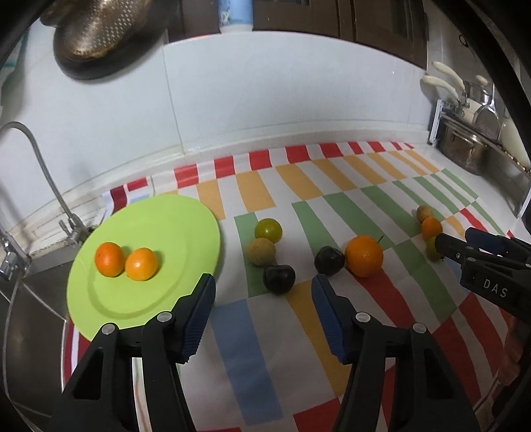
### distance from the oranges at pixel (141, 268) to the striped cloth at pixel (252, 359), in cm? No need to be exact. Answer in JSON.
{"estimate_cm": 13}

### gripper aperture needed for the dark plums, in cm? No need to be exact. Answer in JSON.
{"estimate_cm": 3}

### Who's closer to the camera, the green plate or the striped cloth? Answer in JSON.
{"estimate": "striped cloth"}

